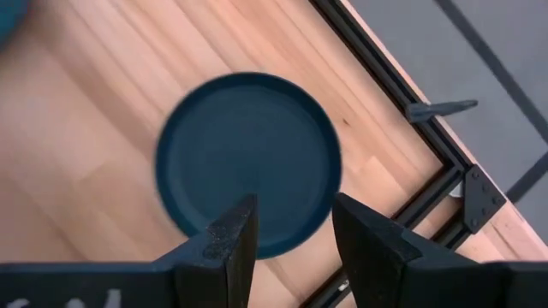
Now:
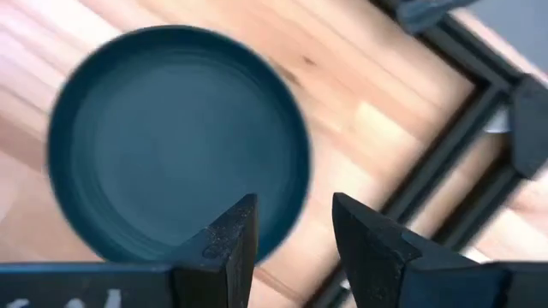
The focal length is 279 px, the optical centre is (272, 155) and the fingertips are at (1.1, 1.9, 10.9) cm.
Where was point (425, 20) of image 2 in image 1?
[421, 116]
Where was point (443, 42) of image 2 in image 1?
[428, 132]
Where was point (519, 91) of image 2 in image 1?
[469, 173]
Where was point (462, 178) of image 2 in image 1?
[429, 224]
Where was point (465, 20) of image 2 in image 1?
[442, 123]
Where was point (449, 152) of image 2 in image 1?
[424, 203]
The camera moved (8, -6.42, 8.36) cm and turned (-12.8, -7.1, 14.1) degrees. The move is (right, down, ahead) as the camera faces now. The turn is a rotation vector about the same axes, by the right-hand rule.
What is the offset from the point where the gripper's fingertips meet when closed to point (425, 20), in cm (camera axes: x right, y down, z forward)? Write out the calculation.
Match in image 1: (421, 116)
Lens distortion: small
Without the rotation = (421, 116) rotated by (12.8, 7.1, -14.1) degrees = (458, -3)
Parallax in x = 458 − 425 = 33 px
Pixels from centre = 458 − 272 = 186 px
Depth = (focal length × move right − pixels from centre × move ahead) ÷ parallax = (279 × 8 − 186 × 8.36) ÷ 33 = (2232 − 1554.96) ÷ 33 = 677.04 ÷ 33 = 20.5 cm
Right of the camera ≈ 11.4 cm
Down from the camera ≈ -10.2 cm
Offset = (right, down, depth) − fingertips = (11.4, -10.2, 20.5) − (1.1, 1.9, 10.9) = (10.3, -12.1, 9.6) cm
Between the fingers? no
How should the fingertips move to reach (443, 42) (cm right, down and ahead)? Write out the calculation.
Match in image 1: (428, 132)
Lens distortion: small
Without the rotation = (428, 132) rotated by (12.8, 7.1, -14.1) degrees = (469, 14)
Parallax in y = 14 − 42 = -28 px
Pixels from centre = 14 − 155 = -141 px
Depth = (focal length × move down − pixels from centre × move ahead) ÷ parallax = (279 × (-6.42) − (-141) × 8.36) ÷ (-28) = (-1791.18 − (-1178.76)) ÷ (-28) = -612.42 ÷ (-28) = 21.9 cm
Right of the camera ≈ 13.6 cm
Down from the camera ≈ -9.0 cm
Offset = (right, down, depth) − fingertips = (13.6, -9.0, 21.9) − (1.1, 1.9, 10.9) = (12.5, -10.9, 11.0) cm
Between the fingers? no
